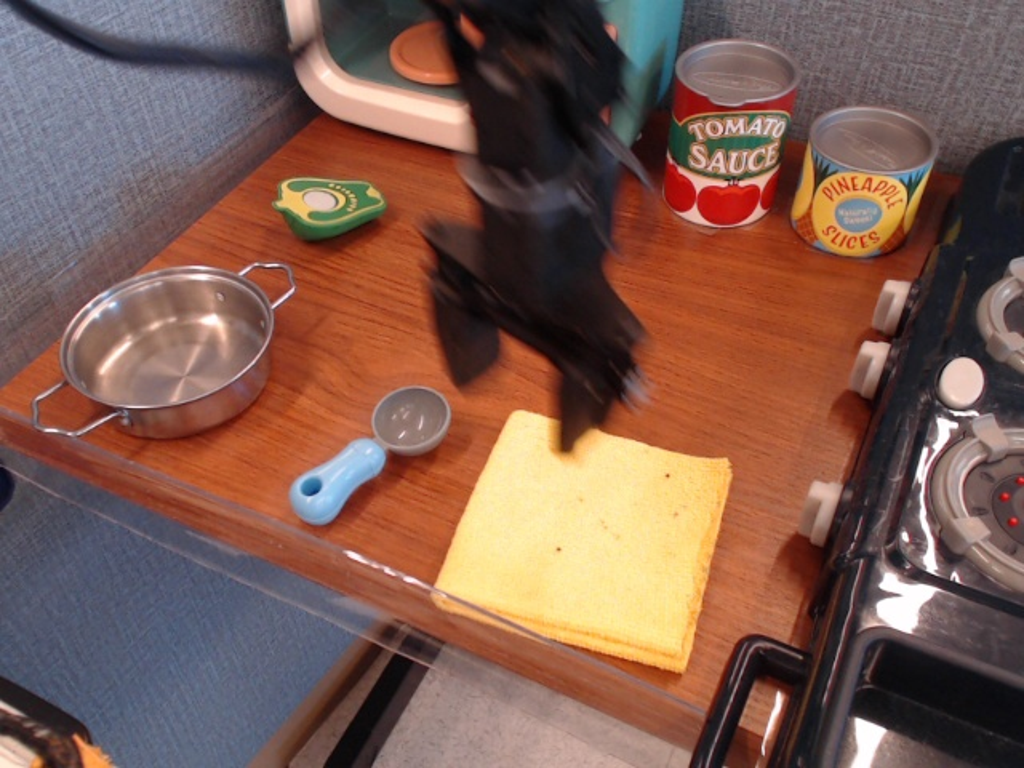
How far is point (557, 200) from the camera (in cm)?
29.9
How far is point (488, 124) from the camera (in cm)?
29.4
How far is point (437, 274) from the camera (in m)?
0.367
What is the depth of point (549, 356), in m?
0.350
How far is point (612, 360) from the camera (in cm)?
32.8
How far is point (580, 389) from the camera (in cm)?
33.0
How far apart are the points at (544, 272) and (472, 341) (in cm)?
7.0
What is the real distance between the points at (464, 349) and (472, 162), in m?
0.091
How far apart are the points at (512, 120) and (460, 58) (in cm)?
2.5
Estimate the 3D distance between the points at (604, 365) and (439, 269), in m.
0.081
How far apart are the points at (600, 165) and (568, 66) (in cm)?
5.2
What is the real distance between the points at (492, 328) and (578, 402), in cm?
6.9
